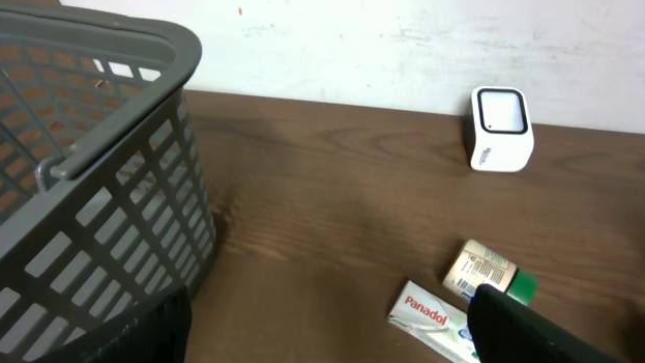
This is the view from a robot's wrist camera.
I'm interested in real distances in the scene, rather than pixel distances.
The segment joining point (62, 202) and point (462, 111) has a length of 617 millimetres.
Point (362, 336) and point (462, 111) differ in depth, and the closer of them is point (362, 336).
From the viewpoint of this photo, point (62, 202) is 174 millimetres away.
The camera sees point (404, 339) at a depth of 375 millimetres.
